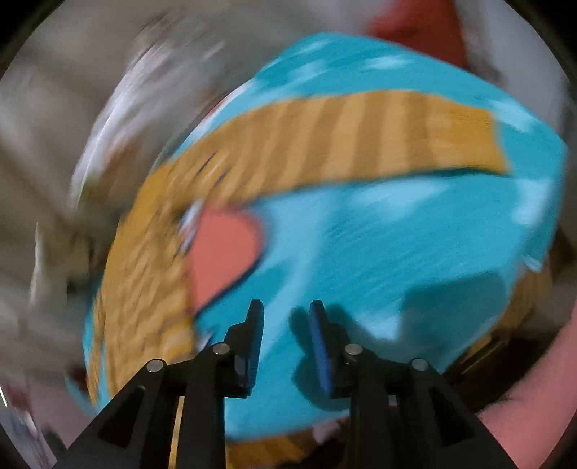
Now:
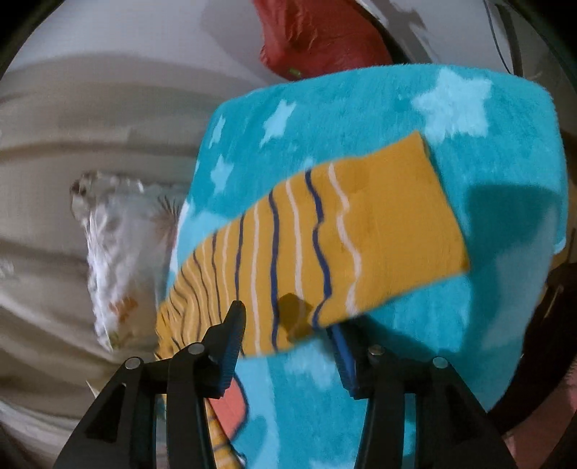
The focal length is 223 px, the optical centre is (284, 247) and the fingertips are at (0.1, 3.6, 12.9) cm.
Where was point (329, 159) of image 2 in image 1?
[426, 94]
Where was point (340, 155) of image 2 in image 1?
[438, 94]
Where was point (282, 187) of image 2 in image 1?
[381, 93]
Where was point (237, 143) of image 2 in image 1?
[334, 61]
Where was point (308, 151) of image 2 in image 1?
[408, 85]
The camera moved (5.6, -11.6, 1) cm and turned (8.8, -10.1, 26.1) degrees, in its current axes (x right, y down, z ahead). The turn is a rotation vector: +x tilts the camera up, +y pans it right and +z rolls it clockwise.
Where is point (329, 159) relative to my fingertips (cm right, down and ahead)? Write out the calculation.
Same point in image 1: (426, 94)
Lens distortion: too large to triangulate
Estimated depth: about 14.0 cm
Right of the camera: about 3.0 cm
Down from the camera: about -6.0 cm
From the fingertips = (right, down, depth) - fingertips = (3.0, -6.0, 14.0) - (0.1, 3.6, 12.9) = (2.9, -9.6, 1.1) cm
Between the fingers? no
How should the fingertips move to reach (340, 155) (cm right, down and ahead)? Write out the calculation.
Same point in image 1: (438, 94)
Lens distortion: too large to triangulate
Estimated depth: about 13.4 cm
Right of the camera: about 3.7 cm
Down from the camera: about -6.0 cm
From the fingertips = (right, down, depth) - fingertips = (3.7, -6.0, 13.4) - (0.1, 3.6, 12.9) = (3.6, -9.6, 0.5) cm
Between the fingers? no
